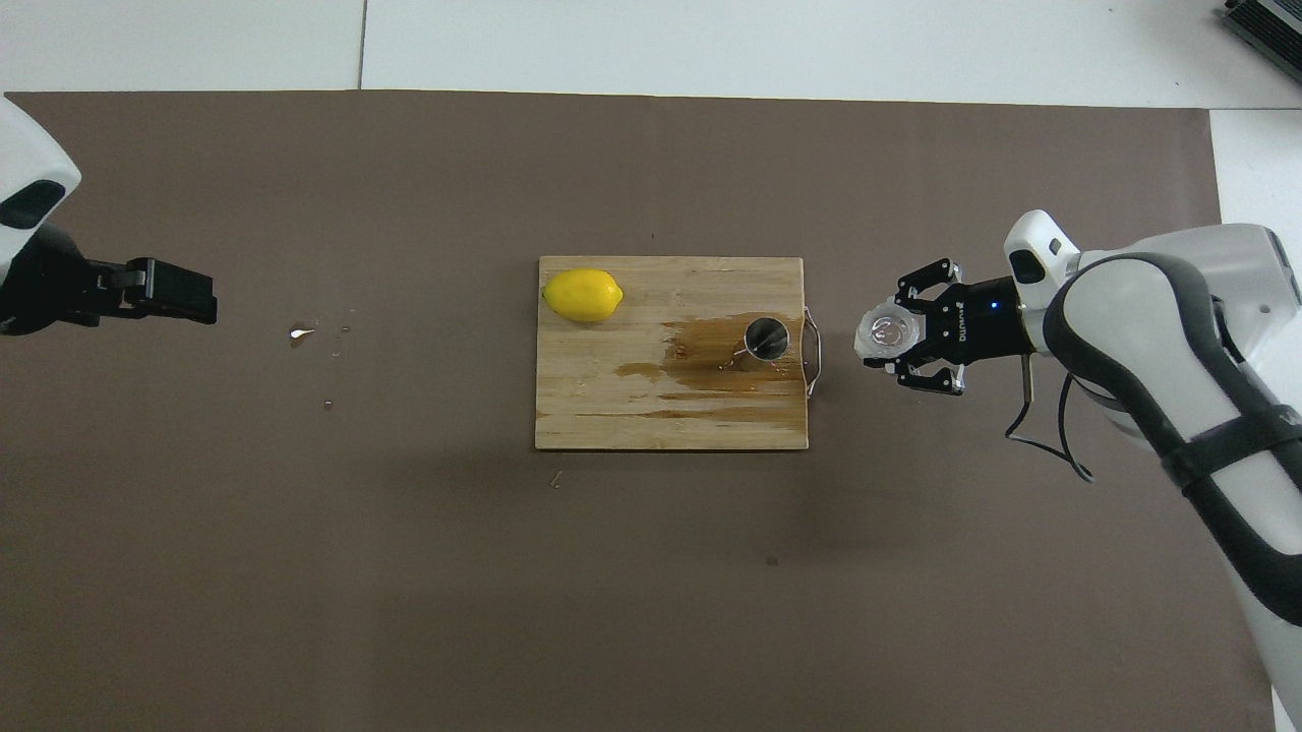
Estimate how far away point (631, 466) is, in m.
0.863
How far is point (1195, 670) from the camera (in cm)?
84.2
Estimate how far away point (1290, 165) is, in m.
0.927
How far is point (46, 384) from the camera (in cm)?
86.7
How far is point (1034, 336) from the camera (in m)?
0.616
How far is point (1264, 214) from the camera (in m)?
0.919
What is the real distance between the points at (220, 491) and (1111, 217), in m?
1.186
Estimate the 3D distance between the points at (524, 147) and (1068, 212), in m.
0.723
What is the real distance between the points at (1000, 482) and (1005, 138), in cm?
45.3
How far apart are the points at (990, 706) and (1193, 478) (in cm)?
54.7
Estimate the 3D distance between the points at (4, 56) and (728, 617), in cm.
121.5
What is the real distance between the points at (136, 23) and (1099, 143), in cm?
130.8
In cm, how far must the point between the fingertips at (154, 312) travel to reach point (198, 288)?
10.2
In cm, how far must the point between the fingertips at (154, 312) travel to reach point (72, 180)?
20.0
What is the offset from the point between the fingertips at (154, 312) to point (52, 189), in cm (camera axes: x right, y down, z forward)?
7.5, -5.1, -18.0
